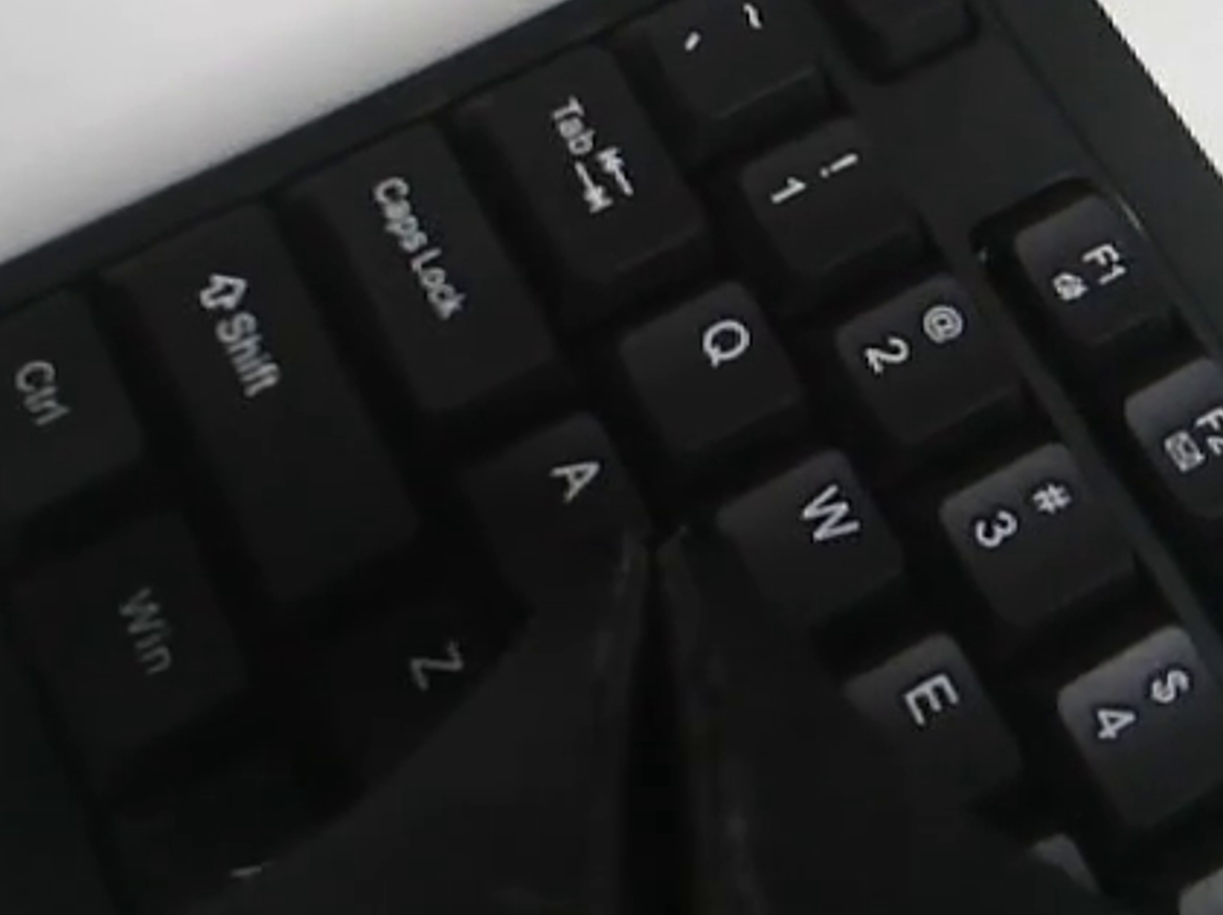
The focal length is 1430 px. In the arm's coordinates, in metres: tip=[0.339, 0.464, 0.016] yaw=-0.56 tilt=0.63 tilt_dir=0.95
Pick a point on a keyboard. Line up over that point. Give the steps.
Keyboard: at (811, 245)
Going straight down, the gripper lands at: (642, 716)
Error right in the picture ≈ 0.016 m
Error up in the picture ≈ 0.046 m
Picture right, in the arm's axes = (cos(yaw), sin(yaw)) = (cos(-0.56), sin(-0.56)) = (0.847, -0.531)
Picture up, in the arm's axes = (-sin(yaw), cos(yaw)) = (0.531, 0.847)
Move = error right · picture right + error up · picture up = 0.016 · (0.847, -0.531) + 0.046 · (0.531, 0.847) = (0.038, 0.030) m
Goal = tip + move = (0.339, 0.464) + (0.038, 0.030) = (0.377, 0.494) m
Distance to move = √(0.038² + 0.030²) = 0.048 m
Lined up to begin with (within 0.02 m)? 0.048 ≥ 0.02, so no
